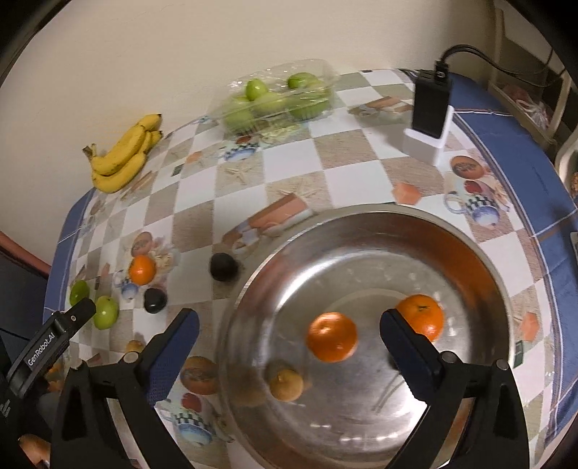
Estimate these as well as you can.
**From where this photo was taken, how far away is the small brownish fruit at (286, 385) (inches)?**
6

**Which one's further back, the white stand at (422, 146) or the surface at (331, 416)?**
white stand at (422, 146)

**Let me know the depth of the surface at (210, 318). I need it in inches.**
8

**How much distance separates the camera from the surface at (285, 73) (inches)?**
12

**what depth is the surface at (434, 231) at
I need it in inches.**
6

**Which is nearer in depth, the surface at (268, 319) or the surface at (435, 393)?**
surface at (435, 393)

